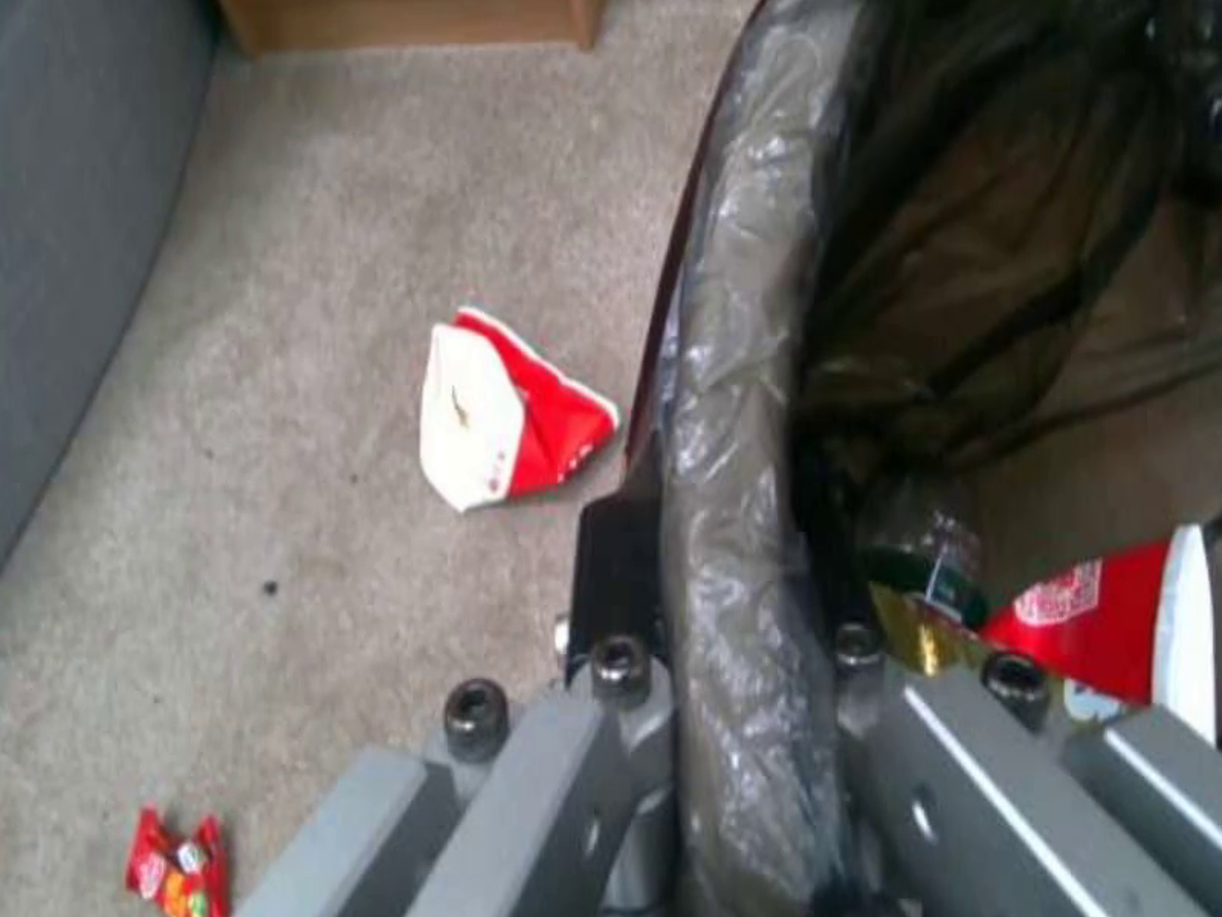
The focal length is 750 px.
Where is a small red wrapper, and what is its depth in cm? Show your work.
Location: (176, 871)
Opposite edges: (127, 862), (231, 881)
Apparent size = sqrt((231 - 127)^2 + (881 - 862)^2) = 106 px
Actual size ≈ 6.4 cm
Depth = focal length * actual size / apparent size = 750 * 6.4 / 106 = 45.3 cm
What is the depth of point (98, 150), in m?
0.615
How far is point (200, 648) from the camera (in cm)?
50.3
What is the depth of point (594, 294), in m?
0.611
